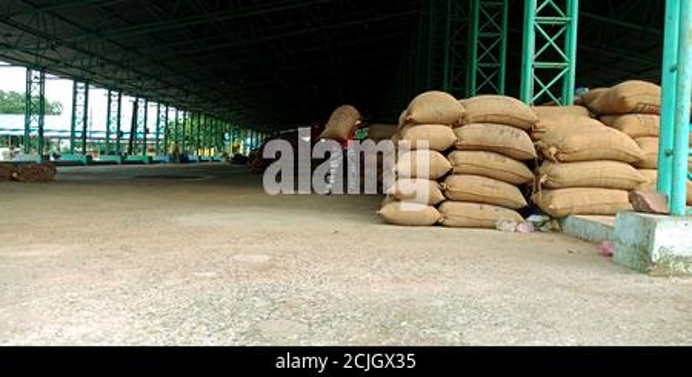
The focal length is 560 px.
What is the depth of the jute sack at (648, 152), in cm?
605.9
